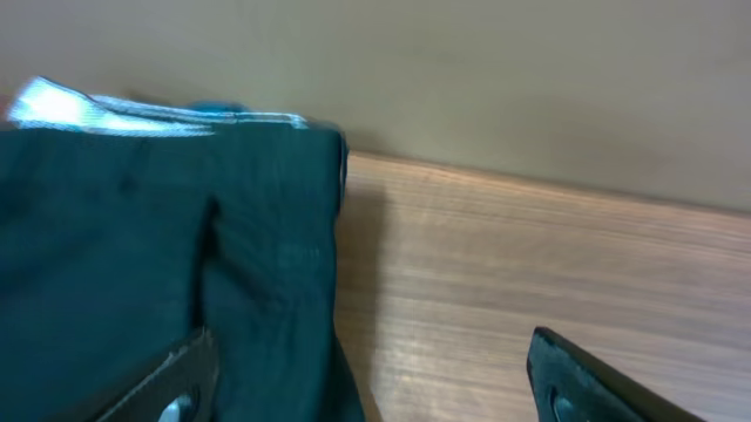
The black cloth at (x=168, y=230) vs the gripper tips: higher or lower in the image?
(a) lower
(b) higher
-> b
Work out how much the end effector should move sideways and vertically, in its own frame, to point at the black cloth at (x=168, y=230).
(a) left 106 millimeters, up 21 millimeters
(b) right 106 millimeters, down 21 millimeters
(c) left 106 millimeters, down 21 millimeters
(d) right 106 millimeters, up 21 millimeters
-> c
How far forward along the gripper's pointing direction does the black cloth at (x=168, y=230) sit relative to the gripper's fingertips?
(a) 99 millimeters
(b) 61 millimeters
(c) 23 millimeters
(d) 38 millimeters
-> a
